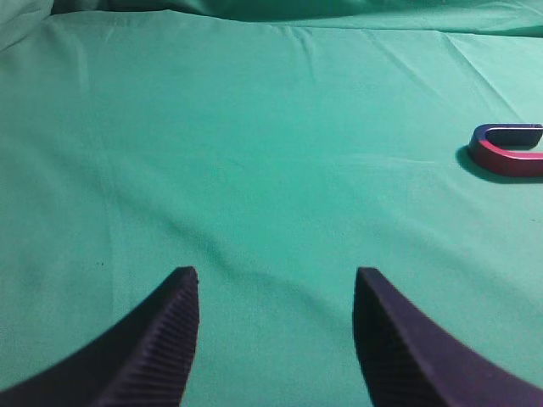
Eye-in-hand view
camera to the surface at (338, 295) distance pls About 240 mm from the camera.
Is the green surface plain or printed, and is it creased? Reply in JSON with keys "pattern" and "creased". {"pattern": "plain", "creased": true}
whats closer to the camera the surface at (539, 241) or the red magnet at (507, 153) The nearer one is the surface at (539, 241).
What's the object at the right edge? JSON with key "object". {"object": "horseshoe magnet"}
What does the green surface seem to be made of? Fabric
